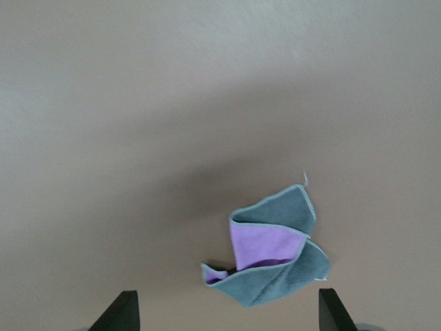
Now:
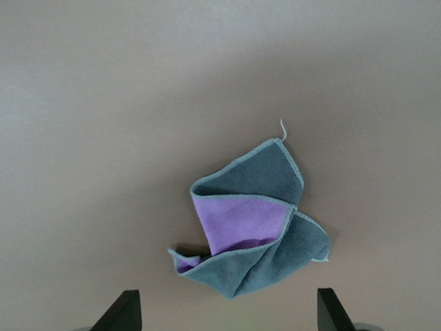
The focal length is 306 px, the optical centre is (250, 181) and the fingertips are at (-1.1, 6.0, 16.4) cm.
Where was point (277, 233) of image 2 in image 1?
[293, 255]
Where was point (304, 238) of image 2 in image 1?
[312, 261]
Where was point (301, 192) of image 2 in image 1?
[313, 225]
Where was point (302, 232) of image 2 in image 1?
[310, 256]
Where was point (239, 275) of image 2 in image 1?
[259, 287]
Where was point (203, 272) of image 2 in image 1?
[229, 284]
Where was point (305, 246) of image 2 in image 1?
[312, 267]
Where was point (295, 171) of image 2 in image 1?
[310, 209]
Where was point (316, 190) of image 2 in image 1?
[324, 224]
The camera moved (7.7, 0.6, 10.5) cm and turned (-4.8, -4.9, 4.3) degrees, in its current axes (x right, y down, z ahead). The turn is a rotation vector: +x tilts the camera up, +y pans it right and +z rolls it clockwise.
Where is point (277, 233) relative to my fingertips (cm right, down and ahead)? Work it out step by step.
In image 1: (293, 255)
Lens distortion: small
Without the rotation = (293, 255) rotated by (4.8, 4.9, -4.3) degrees = (324, 225)
Shift in x = 324 - 277 = 47 px
Pixels from centre = 324 - 250 = 74 px
Depth = (focal length * move right - pixels from centre * move ahead) / shift = (306 * 7.7 - 74 * 10.5) / 47 = (2356.2 - 777) / 47 = 1579.2 / 47 = 33.6 cm
Right of the camera = (x - centre x) * depth / focal length = (277 - 250) * 33.6 / 306 = 3.0 cm
Down from the camera = (y - centre y) * depth / focal length = (233 - 181) * 33.6 / 306 = 5.7 cm
Offset = (right, down, depth) - fingertips = (3.0, 5.7, 33.6) - (-1.1, 6.0, 16.4) = (4.1, -0.3, 17.2) cm
Between the fingers? no
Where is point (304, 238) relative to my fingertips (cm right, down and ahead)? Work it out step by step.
In image 1: (312, 261)
Lens distortion: small
Without the rotation = (312, 261) rotated by (4.8, 4.9, -4.3) degrees = (343, 230)
Shift in x = 343 - 304 = 39 px
Pixels from centre = 343 - 250 = 93 px
Depth = (focal length * move right - pixels from centre * move ahead) / shift = (306 * 7.7 - 93 * 10.5) / 39 = (2356.2 - 976.5) / 39 = 1379.7 / 39 = 35.4 cm
Right of the camera = (x - centre x) * depth / focal length = (304 - 250) * 35.4 / 306 = 6.2 cm
Down from the camera = (y - centre y) * depth / focal length = (238 - 181) * 35.4 / 306 = 6.6 cm
Offset = (right, down, depth) - fingertips = (6.2, 6.6, 35.4) - (-1.1, 6.0, 16.4) = (7.3, 0.6, 19.0) cm
Between the fingers? no
